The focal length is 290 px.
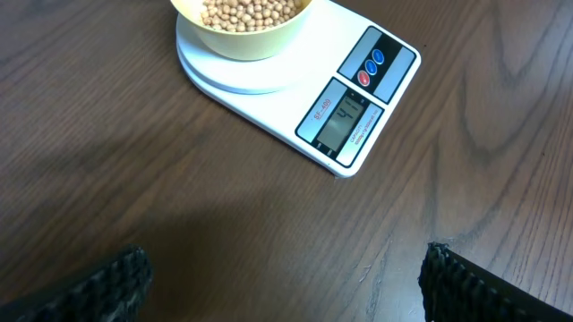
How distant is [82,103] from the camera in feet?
0.892

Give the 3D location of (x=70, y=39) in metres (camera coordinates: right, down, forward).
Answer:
(-0.225, -0.126, 0.297)

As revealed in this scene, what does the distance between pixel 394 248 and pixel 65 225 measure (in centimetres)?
26.5

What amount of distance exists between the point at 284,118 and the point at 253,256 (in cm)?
11.4

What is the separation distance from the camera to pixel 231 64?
0.247 m

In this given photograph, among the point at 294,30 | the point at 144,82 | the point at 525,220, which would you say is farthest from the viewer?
the point at 144,82

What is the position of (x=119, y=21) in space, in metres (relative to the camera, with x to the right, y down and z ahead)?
(-0.180, -0.150, 0.307)

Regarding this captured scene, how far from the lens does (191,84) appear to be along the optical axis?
28.1 cm

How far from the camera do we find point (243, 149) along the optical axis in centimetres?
25.8

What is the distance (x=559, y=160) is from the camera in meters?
0.260

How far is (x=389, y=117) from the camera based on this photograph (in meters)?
0.272

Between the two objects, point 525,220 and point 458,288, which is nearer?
point 458,288

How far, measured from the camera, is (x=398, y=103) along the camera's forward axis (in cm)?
27.7

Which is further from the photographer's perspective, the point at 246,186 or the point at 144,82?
the point at 144,82

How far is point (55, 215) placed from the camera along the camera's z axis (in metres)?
0.235

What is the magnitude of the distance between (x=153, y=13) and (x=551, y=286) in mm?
443

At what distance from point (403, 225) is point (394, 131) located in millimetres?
86

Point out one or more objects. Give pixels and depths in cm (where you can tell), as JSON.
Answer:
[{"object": "white scale", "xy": [358, 107], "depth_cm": 25.5}, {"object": "pale yellow-green bowl", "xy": [242, 27]}]
